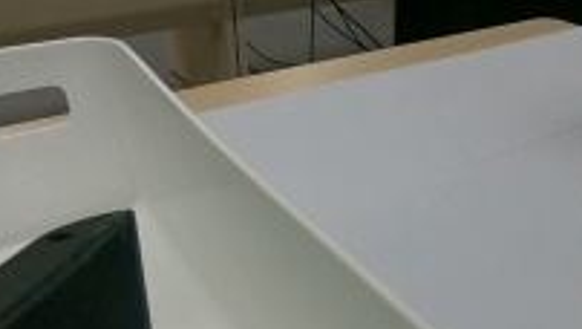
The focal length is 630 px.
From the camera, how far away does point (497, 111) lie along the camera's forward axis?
0.480 metres

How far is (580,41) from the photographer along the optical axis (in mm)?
628

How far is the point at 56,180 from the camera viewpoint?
0.351 meters

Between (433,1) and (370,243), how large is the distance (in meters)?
1.347

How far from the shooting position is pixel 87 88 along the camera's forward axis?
0.341m

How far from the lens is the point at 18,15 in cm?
162.4

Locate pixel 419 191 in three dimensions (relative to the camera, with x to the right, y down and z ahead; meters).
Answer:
(0.080, 0.017, 0.382)

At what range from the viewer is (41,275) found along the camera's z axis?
0.074 m

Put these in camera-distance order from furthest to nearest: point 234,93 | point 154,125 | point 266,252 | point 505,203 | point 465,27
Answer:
point 465,27, point 234,93, point 505,203, point 154,125, point 266,252

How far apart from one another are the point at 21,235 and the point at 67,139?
55 mm

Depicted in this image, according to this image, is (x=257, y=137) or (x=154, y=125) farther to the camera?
(x=257, y=137)

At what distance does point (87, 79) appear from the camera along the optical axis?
1.113ft

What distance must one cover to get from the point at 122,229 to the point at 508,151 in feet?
1.243

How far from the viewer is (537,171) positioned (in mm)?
398

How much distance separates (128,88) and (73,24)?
1476mm

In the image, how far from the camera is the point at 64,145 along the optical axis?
0.347 m

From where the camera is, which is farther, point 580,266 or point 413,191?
point 413,191

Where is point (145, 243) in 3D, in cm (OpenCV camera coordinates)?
(-7.3, 4.1, 34.0)

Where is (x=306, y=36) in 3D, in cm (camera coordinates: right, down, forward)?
(6.6, -46.7, 232.3)

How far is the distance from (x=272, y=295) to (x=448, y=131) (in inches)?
10.34

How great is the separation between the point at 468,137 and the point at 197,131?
9.98 inches

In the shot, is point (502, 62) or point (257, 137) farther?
point (502, 62)

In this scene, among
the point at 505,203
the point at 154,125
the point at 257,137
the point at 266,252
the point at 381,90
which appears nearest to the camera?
the point at 266,252
